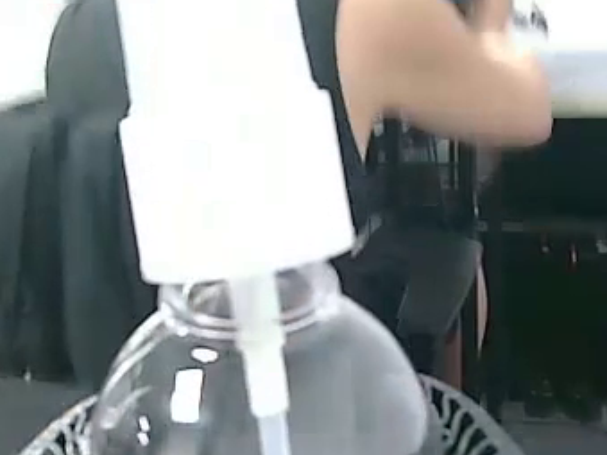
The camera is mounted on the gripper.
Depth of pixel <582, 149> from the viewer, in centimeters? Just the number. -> 168.6
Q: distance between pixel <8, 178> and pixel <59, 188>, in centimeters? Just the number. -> 4.5
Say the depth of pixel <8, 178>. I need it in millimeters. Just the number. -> 703
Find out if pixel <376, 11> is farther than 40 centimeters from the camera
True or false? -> true
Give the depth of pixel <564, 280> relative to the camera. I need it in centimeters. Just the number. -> 173.9
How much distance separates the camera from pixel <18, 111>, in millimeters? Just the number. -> 721
